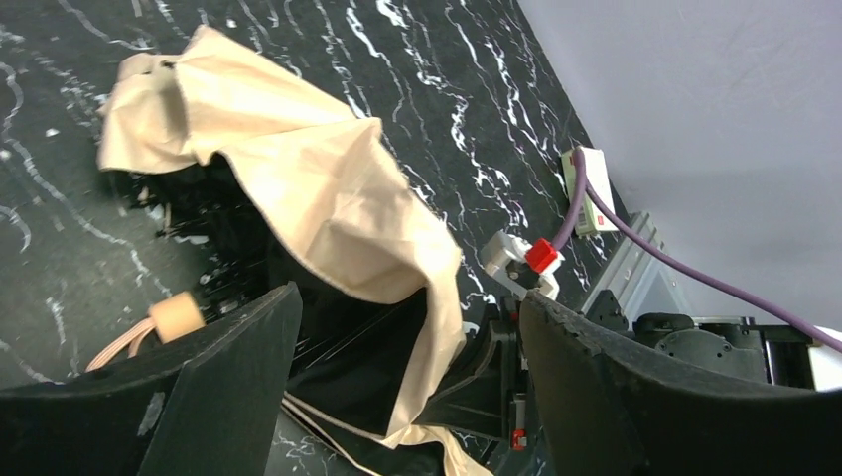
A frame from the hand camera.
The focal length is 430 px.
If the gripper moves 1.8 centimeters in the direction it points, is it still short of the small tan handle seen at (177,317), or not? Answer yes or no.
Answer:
Yes
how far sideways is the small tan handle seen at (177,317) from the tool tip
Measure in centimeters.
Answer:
13.3 centimeters left
